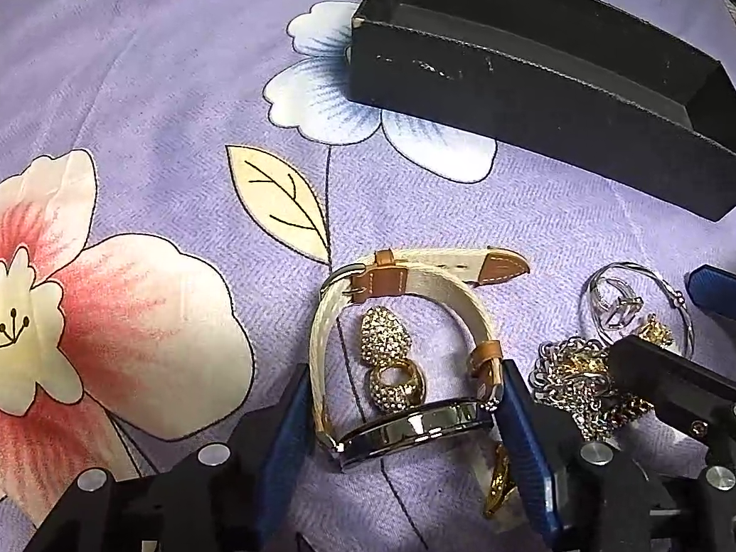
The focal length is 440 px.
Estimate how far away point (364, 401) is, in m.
0.122
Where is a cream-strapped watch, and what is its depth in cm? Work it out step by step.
Position in the image: (441, 277)
Edge pixels: (309, 359), (502, 356)
Size in the image = sqrt((502 - 309)^2 + (359 - 356)^2) = 193 px
Physical size: about 5.3 cm
Depth = focal length * physical size / size in the image = 440 * 5.3 / 193 = 12.1 cm
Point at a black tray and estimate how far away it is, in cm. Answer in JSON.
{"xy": [658, 129], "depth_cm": 15.0}
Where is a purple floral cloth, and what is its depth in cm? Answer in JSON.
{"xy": [168, 55], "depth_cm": 17.2}
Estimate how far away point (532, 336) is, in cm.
14.1
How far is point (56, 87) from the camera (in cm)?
14.9
